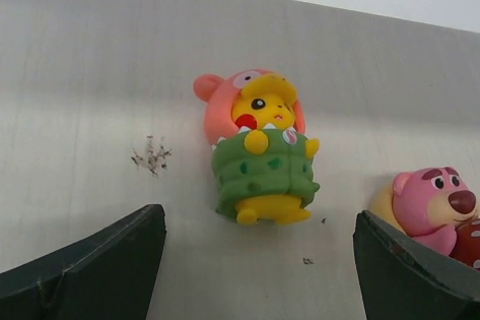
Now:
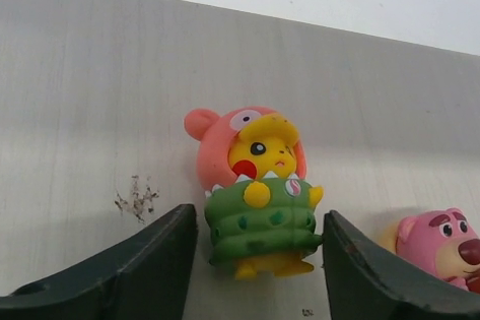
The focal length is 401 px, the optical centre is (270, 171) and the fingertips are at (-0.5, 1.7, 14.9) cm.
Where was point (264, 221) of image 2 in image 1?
[262, 166]
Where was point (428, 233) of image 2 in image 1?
[421, 185]
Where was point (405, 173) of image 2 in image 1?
[405, 140]
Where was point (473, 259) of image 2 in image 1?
[463, 209]
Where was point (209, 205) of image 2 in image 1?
[214, 156]
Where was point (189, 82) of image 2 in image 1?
[199, 54]
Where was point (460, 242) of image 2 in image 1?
[450, 192]
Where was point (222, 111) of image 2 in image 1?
[227, 75]
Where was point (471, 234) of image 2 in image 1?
[462, 187]
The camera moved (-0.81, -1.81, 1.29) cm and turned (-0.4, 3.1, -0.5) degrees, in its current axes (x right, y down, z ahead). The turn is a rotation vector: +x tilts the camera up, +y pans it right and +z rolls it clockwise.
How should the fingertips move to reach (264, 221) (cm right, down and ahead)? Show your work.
Same point in image 1: (262, 166)
Lens distortion: small
Without the rotation = (262, 166) rotated by (0.4, -3.1, 0.5) degrees = (240, 163)
Parallax in y = 163 - 221 = -58 px
Pixels from centre = 163 - 171 = -8 px
Depth = (focal length * move down - pixels from centre * move ahead) / parallax = (401 * (-1.81) - (-8) * 1.29) / (-58) = (-725.81 - (-10.32)) / (-58) = -715.49 / (-58) = 12.3 cm
Right of the camera = (x - centre x) * depth / focal length = (264 - 270) * 12.3 / 401 = -0.2 cm
Down from the camera = (y - centre y) * depth / focal length = (221 - 171) * 12.3 / 401 = 1.5 cm
From the fingertips = (right, down, depth) - fingertips = (-0.2, 1.5, 12.3) - (-0.5, 1.7, 14.9) = (0.3, -0.2, -2.6) cm
If I closed now, would that point be between the fingertips? no
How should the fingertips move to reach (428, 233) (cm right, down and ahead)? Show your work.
Same point in image 1: (421, 185)
Lens distortion: small
Without the rotation = (421, 185) rotated by (0.4, -3.1, 0.5) degrees = (397, 183)
Parallax in y = 183 - 233 = -50 px
Pixels from centre = 183 - 171 = 12 px
Depth = (focal length * move down - pixels from centre * move ahead) / parallax = (401 * (-1.81) - 12 * 1.29) / (-50) = (-725.81 - 15.48) / (-50) = -741.29 / (-50) = 14.8 cm
Right of the camera = (x - centre x) * depth / focal length = (428 - 270) * 14.8 / 401 = 5.8 cm
Down from the camera = (y - centre y) * depth / focal length = (233 - 171) * 14.8 / 401 = 2.3 cm
From the fingertips = (right, down, depth) - fingertips = (5.8, 2.3, 14.8) - (-0.5, 1.7, 14.9) = (6.3, 0.6, -0.1) cm
If I closed now, would that point be between the fingertips? no
